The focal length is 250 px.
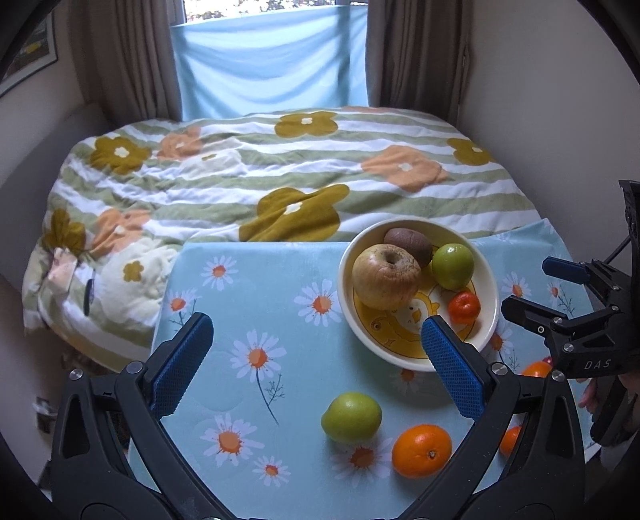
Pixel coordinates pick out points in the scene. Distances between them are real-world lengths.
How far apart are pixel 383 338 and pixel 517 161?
3.563ft

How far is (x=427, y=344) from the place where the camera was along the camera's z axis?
0.102 m

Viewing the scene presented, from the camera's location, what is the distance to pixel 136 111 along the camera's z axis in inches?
37.60

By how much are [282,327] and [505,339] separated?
0.919 feet

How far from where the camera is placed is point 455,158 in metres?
0.808

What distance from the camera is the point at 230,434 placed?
182mm

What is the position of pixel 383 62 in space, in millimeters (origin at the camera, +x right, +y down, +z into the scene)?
(355, -990, 1038)

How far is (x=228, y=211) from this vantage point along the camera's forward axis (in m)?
0.657

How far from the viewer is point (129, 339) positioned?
44.7 centimetres

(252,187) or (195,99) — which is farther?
(195,99)

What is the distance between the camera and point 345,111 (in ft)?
3.337

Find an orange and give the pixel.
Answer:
(421, 451)

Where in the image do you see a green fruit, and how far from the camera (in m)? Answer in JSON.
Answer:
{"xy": [351, 417], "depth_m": 0.160}

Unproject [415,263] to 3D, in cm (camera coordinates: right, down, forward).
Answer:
(10.0, 2.0, 23.9)

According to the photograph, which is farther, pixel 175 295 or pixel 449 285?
pixel 175 295

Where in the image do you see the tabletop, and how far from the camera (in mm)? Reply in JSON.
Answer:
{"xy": [256, 280], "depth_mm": 302}

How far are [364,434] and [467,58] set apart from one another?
1528 mm

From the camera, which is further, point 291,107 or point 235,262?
point 291,107

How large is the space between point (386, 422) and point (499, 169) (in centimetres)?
92.3

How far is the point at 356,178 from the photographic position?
0.711 meters
